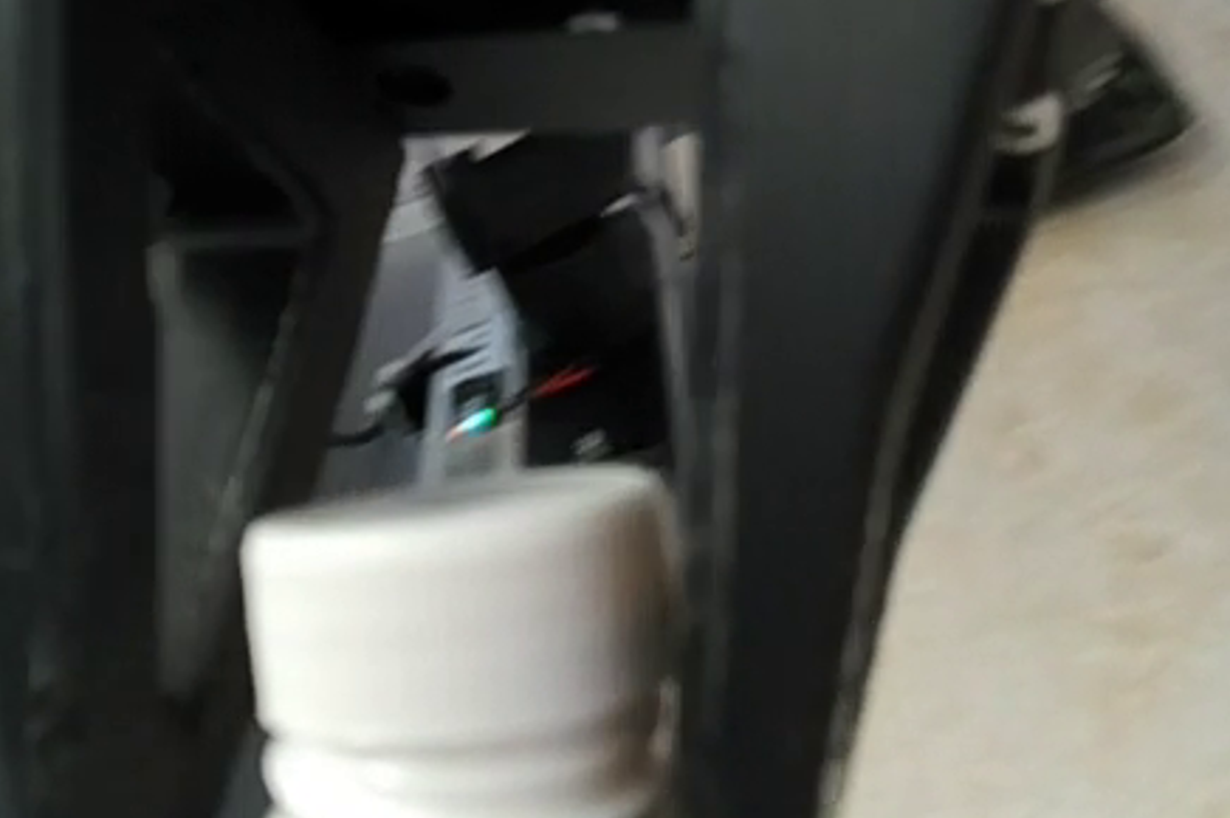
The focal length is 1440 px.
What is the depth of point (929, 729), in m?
0.435
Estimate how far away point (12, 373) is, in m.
0.085
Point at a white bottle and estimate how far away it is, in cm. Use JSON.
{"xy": [464, 641], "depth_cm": 7.4}
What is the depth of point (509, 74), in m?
0.128
